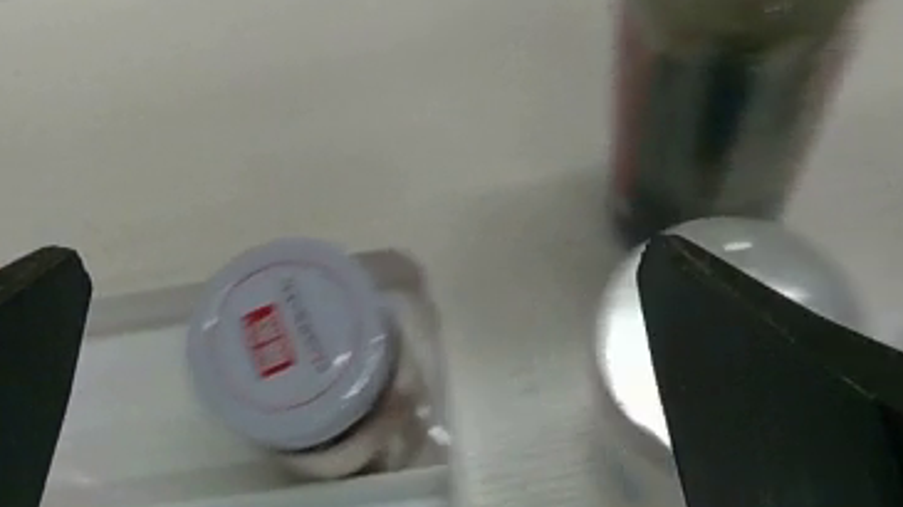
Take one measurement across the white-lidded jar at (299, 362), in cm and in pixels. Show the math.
Physical span ≈ 7.9 cm
Endpoints: (249, 254), (352, 473)
Apparent span = √((352 - 249)² + (473 - 254)²) = 242 px
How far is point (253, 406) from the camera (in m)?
0.279
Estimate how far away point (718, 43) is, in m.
0.236
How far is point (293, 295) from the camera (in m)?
0.291
